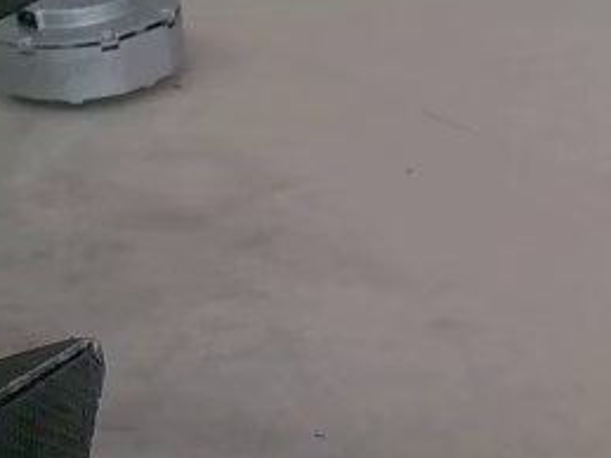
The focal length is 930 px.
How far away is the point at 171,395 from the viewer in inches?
9.08

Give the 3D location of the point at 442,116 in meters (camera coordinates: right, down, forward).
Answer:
(0.054, -0.043, 0.365)

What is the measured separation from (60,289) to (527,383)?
0.134 meters

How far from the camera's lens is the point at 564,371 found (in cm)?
23.4

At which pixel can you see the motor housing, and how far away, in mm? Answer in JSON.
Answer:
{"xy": [86, 38], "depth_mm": 368}

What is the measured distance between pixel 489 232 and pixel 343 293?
57 mm

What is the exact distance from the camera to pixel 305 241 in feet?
0.947

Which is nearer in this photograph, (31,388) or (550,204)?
(31,388)

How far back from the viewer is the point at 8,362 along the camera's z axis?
0.307ft

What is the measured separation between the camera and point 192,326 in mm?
254

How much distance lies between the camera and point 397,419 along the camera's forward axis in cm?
22.2

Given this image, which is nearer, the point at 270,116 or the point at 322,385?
the point at 322,385

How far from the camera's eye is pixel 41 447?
84 mm

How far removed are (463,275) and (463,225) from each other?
27 mm

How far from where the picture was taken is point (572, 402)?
0.224 meters

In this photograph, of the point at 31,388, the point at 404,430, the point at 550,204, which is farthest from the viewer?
the point at 550,204

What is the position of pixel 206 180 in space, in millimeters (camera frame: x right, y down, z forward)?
(-34, -16, 327)
